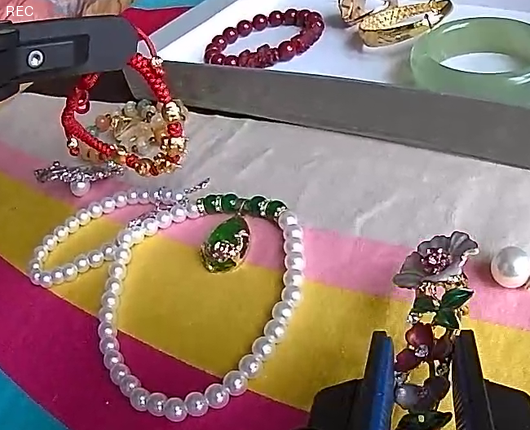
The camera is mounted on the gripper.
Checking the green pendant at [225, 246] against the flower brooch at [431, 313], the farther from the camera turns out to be the green pendant.
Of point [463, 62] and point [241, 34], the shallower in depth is point [463, 62].
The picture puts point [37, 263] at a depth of 22 centimeters.
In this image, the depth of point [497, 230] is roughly 16 centimeters.
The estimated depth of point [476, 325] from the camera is 14 centimeters.
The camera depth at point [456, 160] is 20 centimeters.
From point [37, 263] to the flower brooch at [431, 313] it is 19 centimeters.
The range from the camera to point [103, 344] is 18 centimeters.
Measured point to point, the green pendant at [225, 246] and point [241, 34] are 20 centimeters apart.
